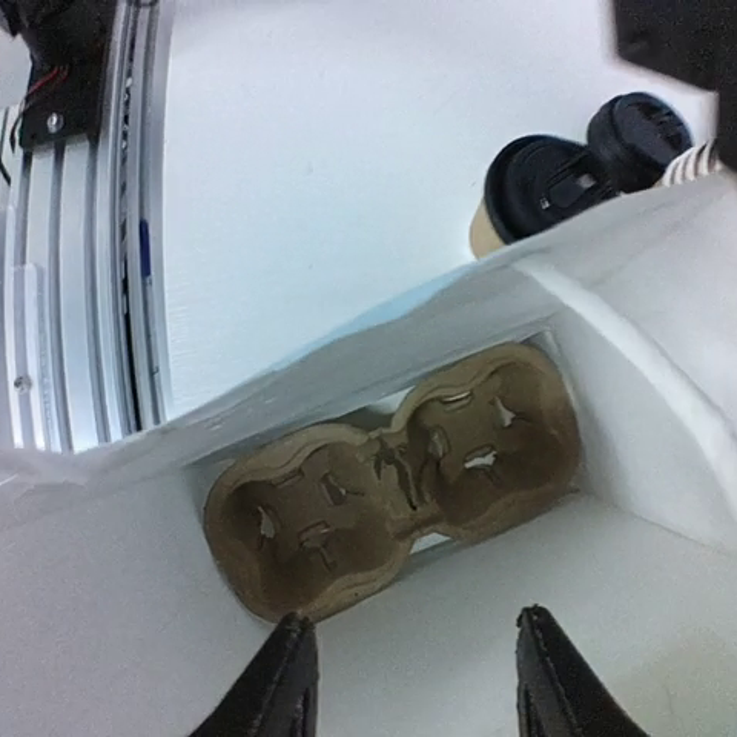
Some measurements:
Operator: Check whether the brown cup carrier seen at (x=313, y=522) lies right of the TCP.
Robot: No.
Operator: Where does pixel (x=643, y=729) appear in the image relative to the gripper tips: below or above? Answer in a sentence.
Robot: In the image, pixel (x=643, y=729) is below the gripper tips.
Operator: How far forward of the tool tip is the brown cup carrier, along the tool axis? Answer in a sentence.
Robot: Looking down the gripper's axis, the fingertips are behind the brown cup carrier by 16.8 cm.
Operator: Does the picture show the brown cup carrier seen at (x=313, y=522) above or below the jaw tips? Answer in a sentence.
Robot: The brown cup carrier seen at (x=313, y=522) appears above the jaw tips in the picture.
